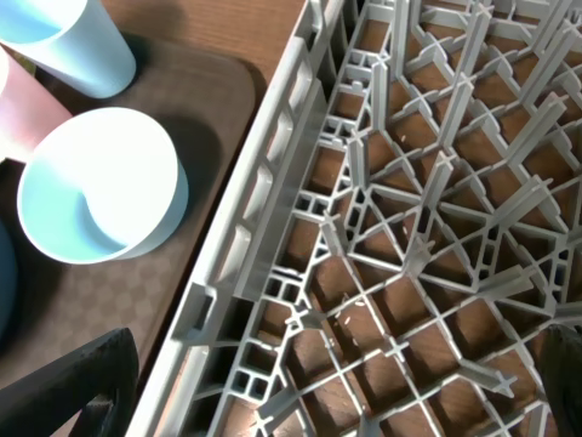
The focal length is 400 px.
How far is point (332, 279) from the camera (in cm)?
29.3
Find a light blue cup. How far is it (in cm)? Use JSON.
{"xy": [103, 187], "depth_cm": 32.8}
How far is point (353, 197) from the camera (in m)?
0.297
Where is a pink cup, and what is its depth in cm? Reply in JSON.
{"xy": [11, 113], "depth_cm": 27.7}
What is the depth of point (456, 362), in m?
0.271
